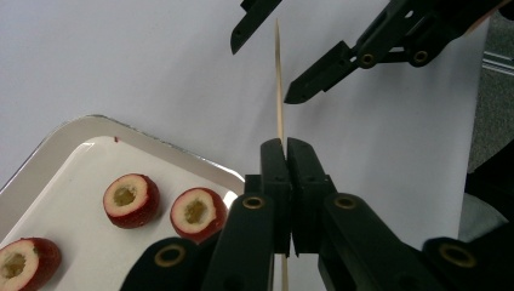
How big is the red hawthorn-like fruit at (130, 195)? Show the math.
Actual span ≈ 3.0 cm
Endpoints: (124, 176), (140, 225)
Apparent span = sqrt((140 - 124)^2 + (225 - 176)^2) = 52 px
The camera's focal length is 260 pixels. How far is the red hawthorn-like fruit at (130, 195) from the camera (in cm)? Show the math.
Depth = focal length * actual span / apparent span = 260 * 3.0 / 52 = 15.0 cm
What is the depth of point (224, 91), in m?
0.203
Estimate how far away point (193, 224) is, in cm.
14.3
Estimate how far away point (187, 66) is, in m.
0.215
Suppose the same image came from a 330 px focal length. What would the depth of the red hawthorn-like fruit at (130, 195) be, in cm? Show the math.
Depth = focal length * actual span / apparent span = 330 * 3.0 / 52 = 19.0 cm
